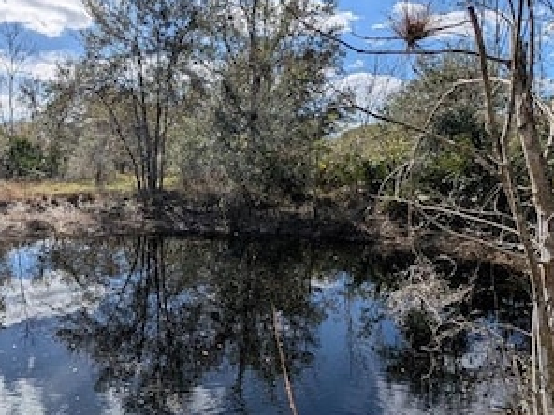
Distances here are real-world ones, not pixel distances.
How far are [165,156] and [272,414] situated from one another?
14028 mm

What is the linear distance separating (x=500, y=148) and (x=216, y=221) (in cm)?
1474

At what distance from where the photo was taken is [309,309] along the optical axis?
920 centimetres

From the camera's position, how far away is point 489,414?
5673mm

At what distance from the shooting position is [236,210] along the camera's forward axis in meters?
16.1

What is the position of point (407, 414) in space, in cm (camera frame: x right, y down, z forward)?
(124, 206, 561)

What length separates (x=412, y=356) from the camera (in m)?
7.21

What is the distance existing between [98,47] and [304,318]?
11.9 m

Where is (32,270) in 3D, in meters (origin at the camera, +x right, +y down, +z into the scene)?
(-5.47, 1.39, 11.24)

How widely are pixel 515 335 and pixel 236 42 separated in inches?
455

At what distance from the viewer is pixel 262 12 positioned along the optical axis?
631 inches

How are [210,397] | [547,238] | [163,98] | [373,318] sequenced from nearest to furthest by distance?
[547,238] → [210,397] → [373,318] → [163,98]

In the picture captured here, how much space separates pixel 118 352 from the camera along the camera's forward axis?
6880 millimetres

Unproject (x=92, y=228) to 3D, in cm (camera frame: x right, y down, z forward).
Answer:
(-566, 64, 1574)

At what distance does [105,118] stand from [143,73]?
3.52m

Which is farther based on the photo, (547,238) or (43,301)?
(43,301)

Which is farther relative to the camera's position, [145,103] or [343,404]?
[145,103]

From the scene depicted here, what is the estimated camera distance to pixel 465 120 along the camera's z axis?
1198cm

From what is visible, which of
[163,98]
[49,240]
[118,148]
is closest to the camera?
[49,240]

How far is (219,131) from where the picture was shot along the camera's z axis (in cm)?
1571

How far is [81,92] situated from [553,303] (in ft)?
57.2

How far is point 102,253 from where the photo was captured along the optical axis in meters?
13.1

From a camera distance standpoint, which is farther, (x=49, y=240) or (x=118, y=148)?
(x=118, y=148)
